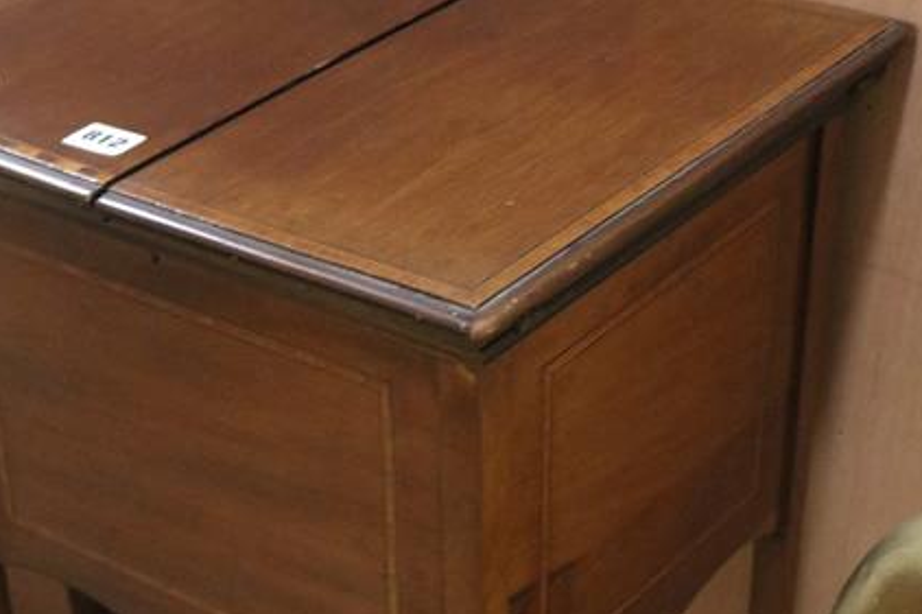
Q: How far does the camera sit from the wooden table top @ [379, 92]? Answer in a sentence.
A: From the lens, the wooden table top @ [379, 92] is about 1.68 metres away.
